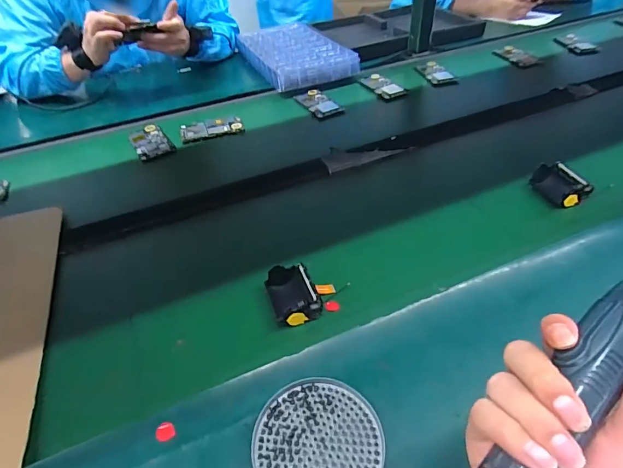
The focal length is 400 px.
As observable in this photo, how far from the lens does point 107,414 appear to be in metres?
0.397

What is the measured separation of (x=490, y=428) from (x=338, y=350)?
21.6 cm

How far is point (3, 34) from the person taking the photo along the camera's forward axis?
86.6cm

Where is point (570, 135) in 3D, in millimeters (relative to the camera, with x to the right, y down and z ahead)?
(593, -226, 911)

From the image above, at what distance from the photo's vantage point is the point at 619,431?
0.205 meters

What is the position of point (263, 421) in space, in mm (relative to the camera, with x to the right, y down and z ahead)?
(-44, 174, 369)

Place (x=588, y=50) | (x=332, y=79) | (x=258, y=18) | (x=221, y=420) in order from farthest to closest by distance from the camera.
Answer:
(x=258, y=18) > (x=588, y=50) > (x=332, y=79) > (x=221, y=420)

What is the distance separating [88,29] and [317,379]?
80.1 centimetres

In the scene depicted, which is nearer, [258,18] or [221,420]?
[221,420]

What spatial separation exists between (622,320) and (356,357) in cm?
24.3

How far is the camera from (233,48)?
1097mm

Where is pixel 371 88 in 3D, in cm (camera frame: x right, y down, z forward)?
(13.6, -32.8, 89.5)

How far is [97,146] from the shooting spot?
38.14 inches

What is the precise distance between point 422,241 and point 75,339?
1.535 ft

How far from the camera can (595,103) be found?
87.0 cm

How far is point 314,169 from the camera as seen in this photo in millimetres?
681

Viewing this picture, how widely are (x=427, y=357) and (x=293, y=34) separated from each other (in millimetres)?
970

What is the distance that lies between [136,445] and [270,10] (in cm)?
169.7

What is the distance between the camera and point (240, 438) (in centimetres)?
36.8

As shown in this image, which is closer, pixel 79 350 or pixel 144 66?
pixel 79 350

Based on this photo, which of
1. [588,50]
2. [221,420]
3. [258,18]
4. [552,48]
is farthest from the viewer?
[258,18]

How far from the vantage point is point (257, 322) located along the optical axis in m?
0.473

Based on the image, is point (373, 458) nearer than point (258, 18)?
Yes
